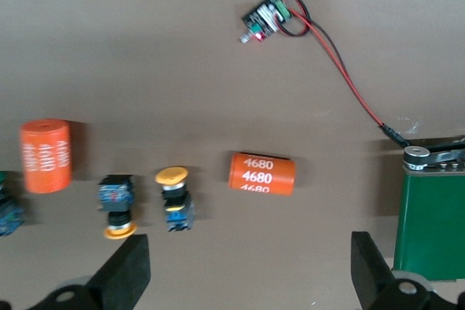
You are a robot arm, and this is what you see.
Seen from the camera, the orange cylinder at (x=45, y=137) lies at a depth of 40 cm.
The physical length of the orange cylinder at (x=45, y=137) comes to roughly 9 cm.
